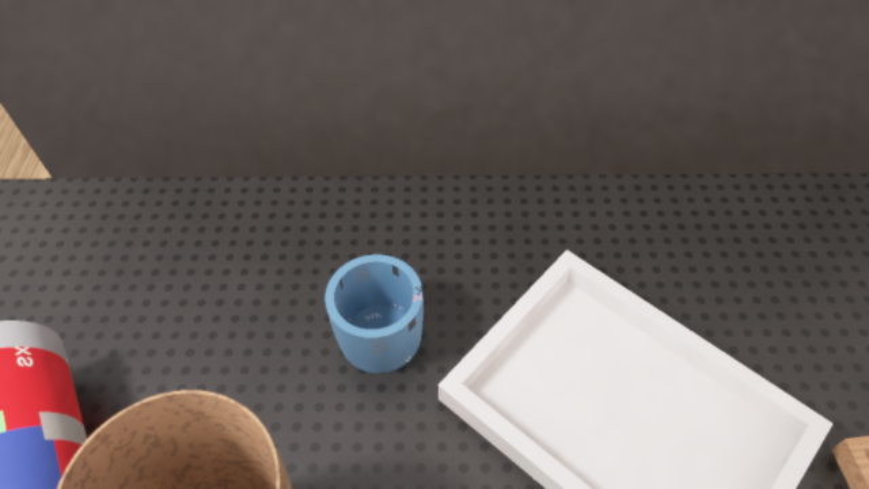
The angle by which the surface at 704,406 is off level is 0°.
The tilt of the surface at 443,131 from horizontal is 90°.
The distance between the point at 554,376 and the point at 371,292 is 0.10 metres.
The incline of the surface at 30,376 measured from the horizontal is 46°.
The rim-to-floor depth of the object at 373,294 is 0.04 metres.
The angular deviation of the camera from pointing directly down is 36°.
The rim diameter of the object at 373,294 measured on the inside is 0.04 metres.
